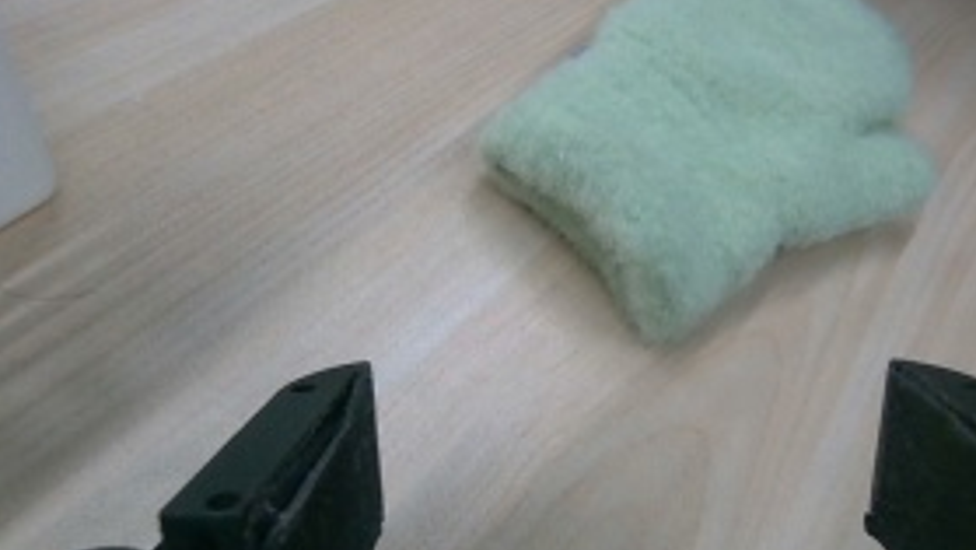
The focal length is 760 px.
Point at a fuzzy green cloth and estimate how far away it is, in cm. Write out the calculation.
Position in the image: (701, 148)
Opposite edges: (609, 13), (818, 239)
Span in pixels = sqrt((818 - 609)^2 + (239 - 13)^2) = 308 px
Physical span ≈ 6.7 cm
Depth = focal length * physical span / span in pixels = 760 * 6.7 / 308 = 16.5 cm
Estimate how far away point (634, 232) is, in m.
0.137
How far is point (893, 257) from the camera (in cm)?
18.3
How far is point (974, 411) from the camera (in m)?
0.079
